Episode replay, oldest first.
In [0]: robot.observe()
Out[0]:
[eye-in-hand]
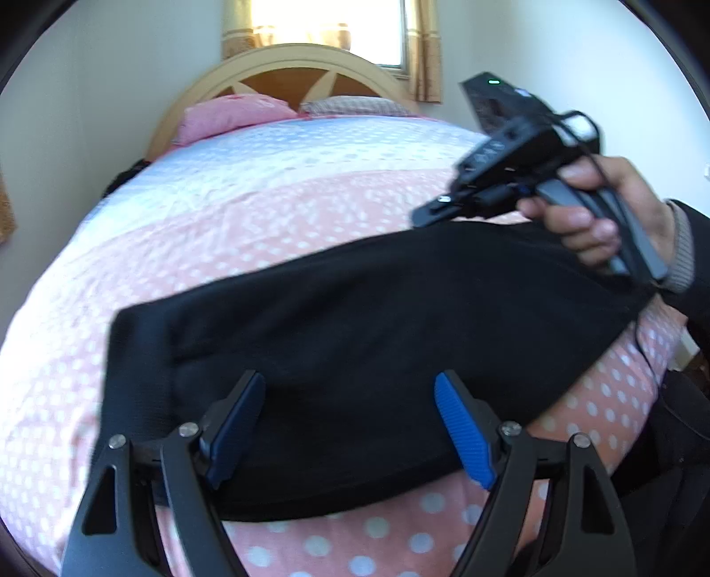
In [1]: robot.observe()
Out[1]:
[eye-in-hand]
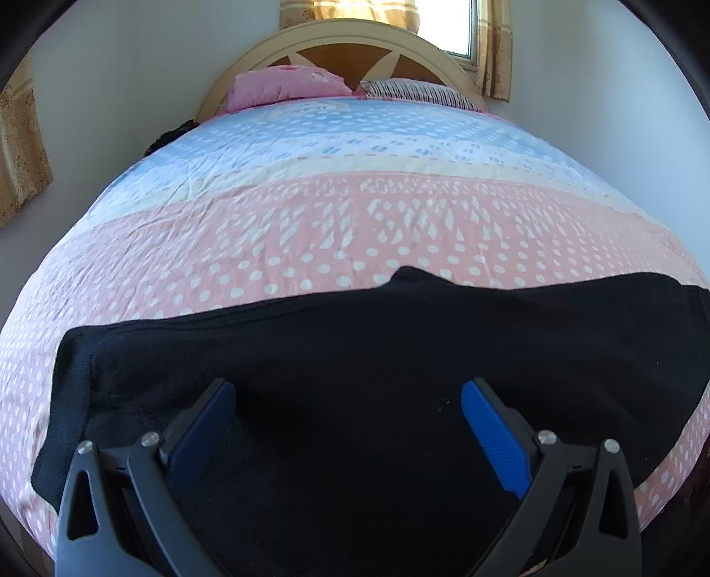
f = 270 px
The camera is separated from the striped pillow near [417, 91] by 43.1 inches.
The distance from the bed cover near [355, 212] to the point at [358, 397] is 7.2 inches.
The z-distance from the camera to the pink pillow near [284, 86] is 37.3 inches.
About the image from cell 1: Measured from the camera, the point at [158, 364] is 4.5 inches away.
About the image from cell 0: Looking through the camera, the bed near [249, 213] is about 11.5 inches away.
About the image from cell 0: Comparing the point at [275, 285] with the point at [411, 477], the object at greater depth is the point at [275, 285].
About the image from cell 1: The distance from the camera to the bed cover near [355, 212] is 9.6 inches.
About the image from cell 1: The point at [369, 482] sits 3.6 inches from the camera.
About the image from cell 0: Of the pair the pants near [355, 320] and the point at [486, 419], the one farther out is the pants near [355, 320].
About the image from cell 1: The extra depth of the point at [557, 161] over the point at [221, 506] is 17.3 inches.
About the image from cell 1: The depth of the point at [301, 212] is 9.7 inches.
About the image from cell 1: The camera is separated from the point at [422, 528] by 3.0 inches.
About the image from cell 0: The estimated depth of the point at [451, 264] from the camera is 6.8 inches.
